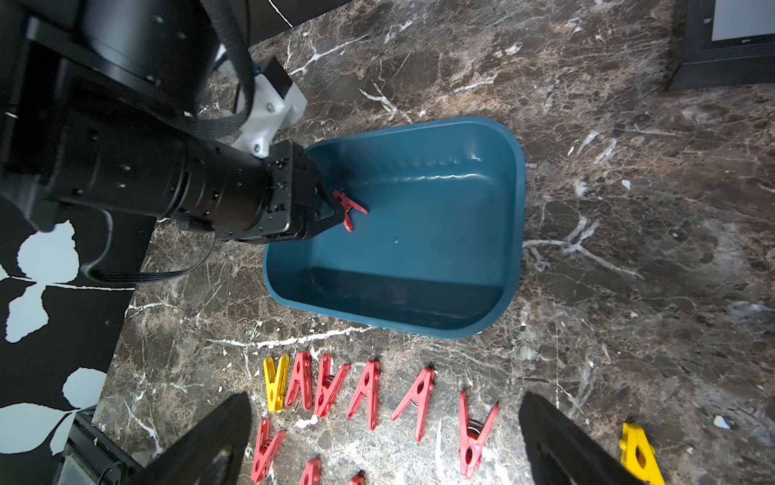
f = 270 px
<question>In a straight line, how far is the red clothespin at (418, 395) from the fingertips? In cm, please.</question>
<answer>16.2 centimeters.</answer>
